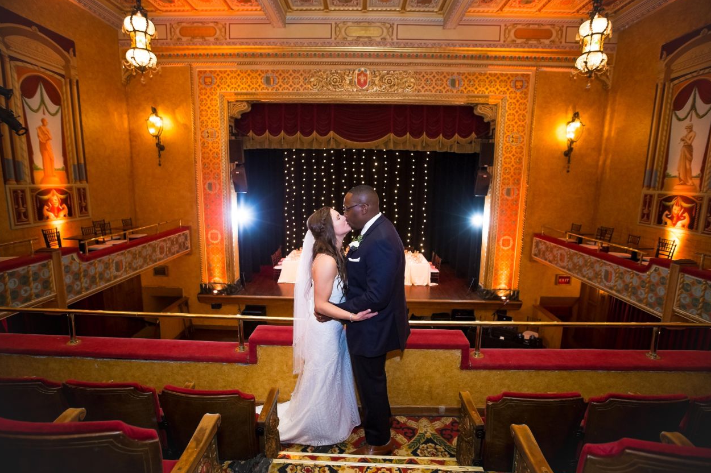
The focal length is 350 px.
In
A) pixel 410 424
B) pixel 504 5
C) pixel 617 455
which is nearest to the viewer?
pixel 617 455

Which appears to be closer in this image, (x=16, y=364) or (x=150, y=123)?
(x=16, y=364)

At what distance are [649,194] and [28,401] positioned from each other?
10061 mm

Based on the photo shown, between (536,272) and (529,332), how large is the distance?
2.22 metres

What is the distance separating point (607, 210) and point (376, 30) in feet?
23.8

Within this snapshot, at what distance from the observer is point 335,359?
2540mm

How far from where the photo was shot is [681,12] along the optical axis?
680cm

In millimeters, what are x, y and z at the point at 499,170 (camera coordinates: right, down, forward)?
(3664, -1687, 8852)

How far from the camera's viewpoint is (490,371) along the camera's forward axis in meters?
2.84

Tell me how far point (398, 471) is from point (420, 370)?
30.8 inches

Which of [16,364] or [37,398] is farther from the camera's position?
[16,364]

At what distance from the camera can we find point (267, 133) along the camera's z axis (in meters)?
9.12

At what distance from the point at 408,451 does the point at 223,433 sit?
1295 millimetres

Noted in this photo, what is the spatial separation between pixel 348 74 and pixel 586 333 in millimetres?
8995

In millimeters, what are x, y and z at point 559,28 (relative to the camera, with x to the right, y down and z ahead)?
(4912, -4998, 8345)

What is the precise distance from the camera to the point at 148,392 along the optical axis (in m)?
2.16

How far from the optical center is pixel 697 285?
4.77 metres

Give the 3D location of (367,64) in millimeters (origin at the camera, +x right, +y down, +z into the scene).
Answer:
(281, -4164, 8423)

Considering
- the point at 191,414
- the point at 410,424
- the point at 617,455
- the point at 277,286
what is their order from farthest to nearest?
1. the point at 277,286
2. the point at 410,424
3. the point at 191,414
4. the point at 617,455

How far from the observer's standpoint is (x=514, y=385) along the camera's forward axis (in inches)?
113

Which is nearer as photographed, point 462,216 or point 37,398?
point 37,398

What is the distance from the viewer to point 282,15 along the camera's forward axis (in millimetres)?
7863

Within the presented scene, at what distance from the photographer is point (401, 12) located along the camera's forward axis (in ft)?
26.3
